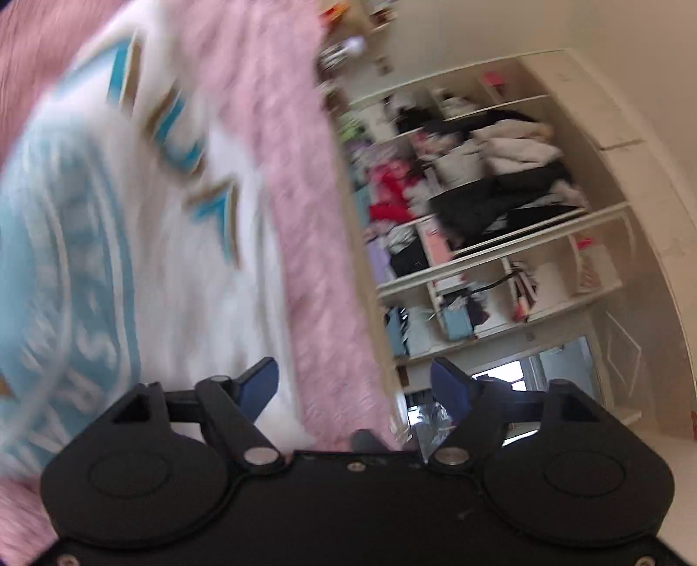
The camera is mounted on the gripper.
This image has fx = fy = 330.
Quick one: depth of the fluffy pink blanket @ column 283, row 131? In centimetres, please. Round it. 43
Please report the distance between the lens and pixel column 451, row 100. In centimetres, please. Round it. 245
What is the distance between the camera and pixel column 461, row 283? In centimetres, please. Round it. 206
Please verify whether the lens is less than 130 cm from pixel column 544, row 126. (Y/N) N.
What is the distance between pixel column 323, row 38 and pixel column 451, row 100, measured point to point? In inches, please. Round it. 69
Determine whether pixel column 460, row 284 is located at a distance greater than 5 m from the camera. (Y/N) N.
